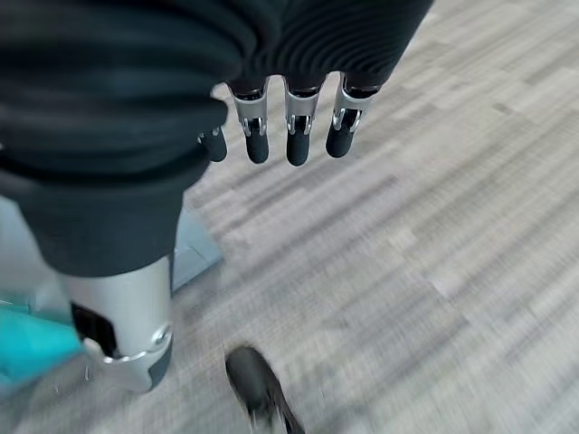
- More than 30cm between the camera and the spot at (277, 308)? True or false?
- true
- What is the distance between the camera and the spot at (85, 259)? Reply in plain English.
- 5.7cm from the camera.
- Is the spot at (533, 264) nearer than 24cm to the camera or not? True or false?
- false
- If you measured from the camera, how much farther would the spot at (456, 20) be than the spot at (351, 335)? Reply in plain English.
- 40.4cm.
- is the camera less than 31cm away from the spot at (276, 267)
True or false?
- false
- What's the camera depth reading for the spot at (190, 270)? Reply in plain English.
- I'd say 52.1cm.
